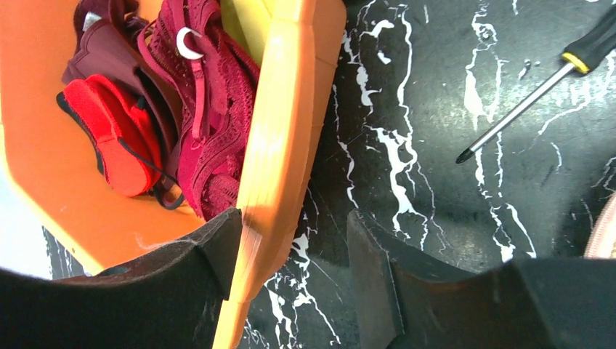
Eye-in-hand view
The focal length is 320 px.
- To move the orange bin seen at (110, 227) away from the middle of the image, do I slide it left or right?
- Left
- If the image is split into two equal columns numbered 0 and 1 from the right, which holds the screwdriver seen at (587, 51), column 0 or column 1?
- Column 0
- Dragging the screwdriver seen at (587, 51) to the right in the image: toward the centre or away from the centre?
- Away from the centre
